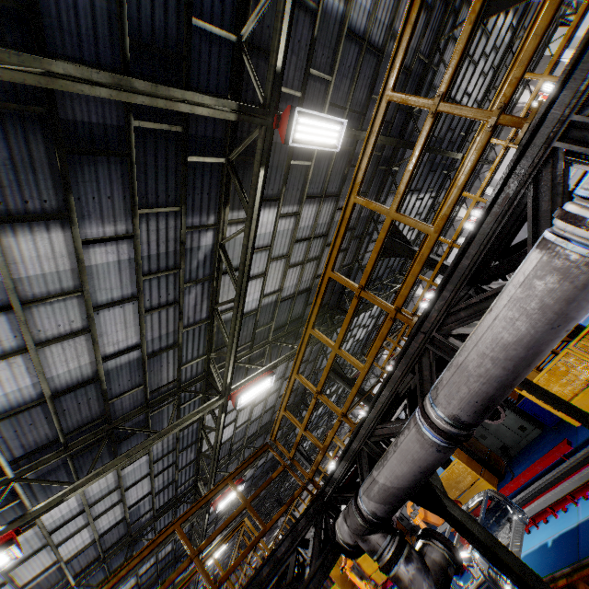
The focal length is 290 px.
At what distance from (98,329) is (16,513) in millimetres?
5237

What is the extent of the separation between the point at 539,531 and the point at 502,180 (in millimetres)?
9311

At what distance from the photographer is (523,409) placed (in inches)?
397

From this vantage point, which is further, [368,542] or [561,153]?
[368,542]

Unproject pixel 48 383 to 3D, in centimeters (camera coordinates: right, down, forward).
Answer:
(-489, 177, 586)

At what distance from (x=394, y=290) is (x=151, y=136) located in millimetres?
15459

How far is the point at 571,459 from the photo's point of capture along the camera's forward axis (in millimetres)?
7102

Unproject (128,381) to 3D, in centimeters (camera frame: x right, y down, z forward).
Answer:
(-416, 218, 738)

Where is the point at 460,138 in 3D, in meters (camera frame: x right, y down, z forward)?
(8.84, -8.31, 15.68)

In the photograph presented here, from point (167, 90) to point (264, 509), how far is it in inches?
1259

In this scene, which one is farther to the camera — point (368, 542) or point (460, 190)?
point (368, 542)

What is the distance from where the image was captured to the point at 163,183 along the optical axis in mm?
5473

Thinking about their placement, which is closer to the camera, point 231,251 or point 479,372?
point 479,372

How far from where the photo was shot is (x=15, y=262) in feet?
14.6

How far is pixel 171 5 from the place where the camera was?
4.25 meters

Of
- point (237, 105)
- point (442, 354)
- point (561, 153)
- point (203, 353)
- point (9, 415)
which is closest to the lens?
point (561, 153)

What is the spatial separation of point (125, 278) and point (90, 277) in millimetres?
616

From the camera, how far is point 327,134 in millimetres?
5859

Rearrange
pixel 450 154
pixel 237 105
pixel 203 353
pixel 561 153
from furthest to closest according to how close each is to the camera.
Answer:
1. pixel 450 154
2. pixel 203 353
3. pixel 237 105
4. pixel 561 153

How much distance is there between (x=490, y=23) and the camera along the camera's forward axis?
11539mm

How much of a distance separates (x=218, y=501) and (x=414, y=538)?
11.1 metres

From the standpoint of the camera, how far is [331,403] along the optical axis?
15.1 feet

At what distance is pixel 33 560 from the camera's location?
8242 millimetres
